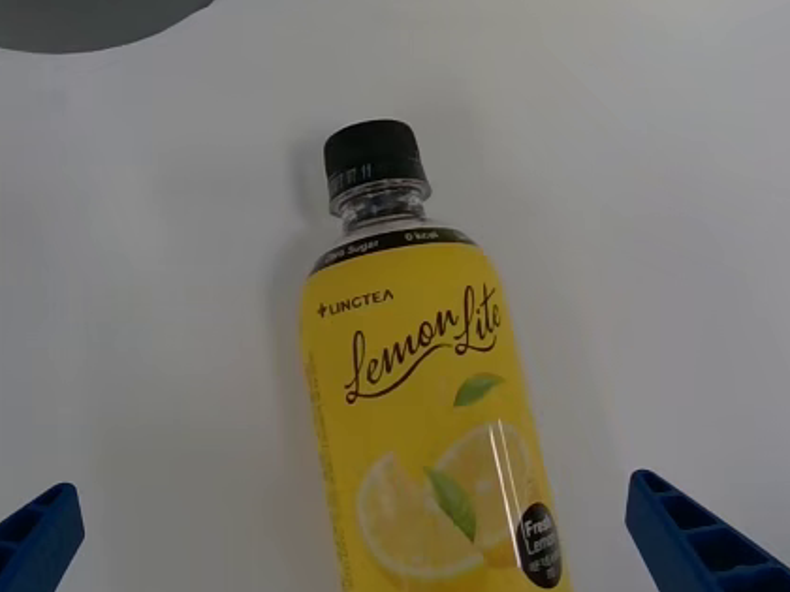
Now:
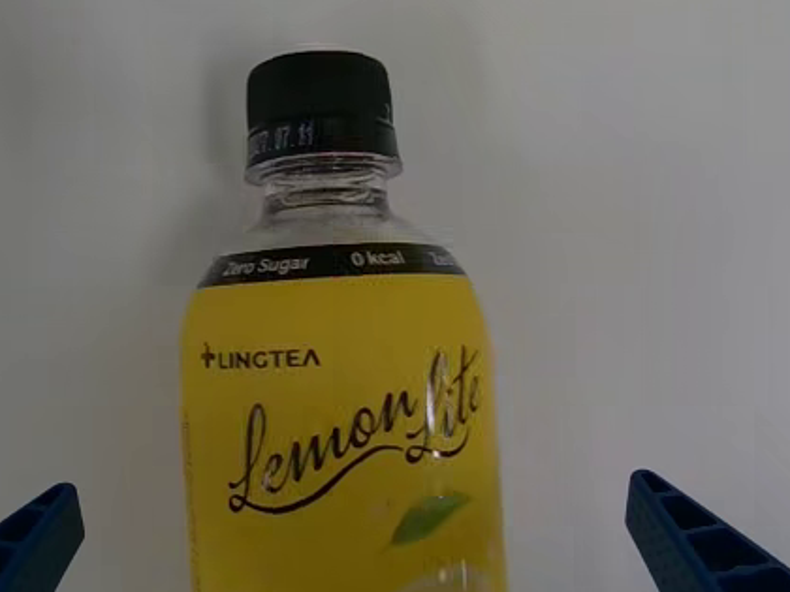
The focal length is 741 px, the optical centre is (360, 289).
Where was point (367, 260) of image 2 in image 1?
[415, 237]
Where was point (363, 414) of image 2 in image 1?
[425, 325]
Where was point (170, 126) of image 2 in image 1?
[270, 193]
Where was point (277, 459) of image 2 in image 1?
[374, 362]
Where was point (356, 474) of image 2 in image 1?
[425, 363]
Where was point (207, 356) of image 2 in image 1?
[322, 309]
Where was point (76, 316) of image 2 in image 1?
[220, 325]
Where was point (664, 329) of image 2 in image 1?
[644, 296]
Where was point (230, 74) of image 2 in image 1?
[306, 155]
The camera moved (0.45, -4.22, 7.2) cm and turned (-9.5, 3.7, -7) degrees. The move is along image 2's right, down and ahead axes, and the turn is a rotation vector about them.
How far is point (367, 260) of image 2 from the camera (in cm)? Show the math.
In image 1: (415, 237)
Lens distortion: small
Corrected for the turn = (415, 237) rotated by (9.5, -3.7, 7) degrees = (382, 116)
Disparity in y = 116 - 260 = -144 px
Pixels from centre = 116 - 289 = -173 px
Depth = (focal length * move down - pixels from centre * move ahead) / disparity = (741 * (-4.22) - (-173) * 7.2) / (-144) = (-3127.02 - (-1245.6)) / (-144) = -1881.42 / (-144) = 13.1 cm
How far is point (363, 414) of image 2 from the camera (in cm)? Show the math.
In image 1: (425, 325)
Lens distortion: small
Corrected for the turn = (425, 325) rotated by (9.5, -3.7, 7) degrees = (380, 207)
Disparity in y = 207 - 414 = -207 px
Pixels from centre = 207 - 289 = -82 px
Depth = (focal length * move down - pixels from centre * move ahead) / disparity = (741 * (-4.22) - (-82) * 7.2) / (-207) = (-3127.02 - (-590.4)) / (-207) = -2536.62 / (-207) = 12.3 cm
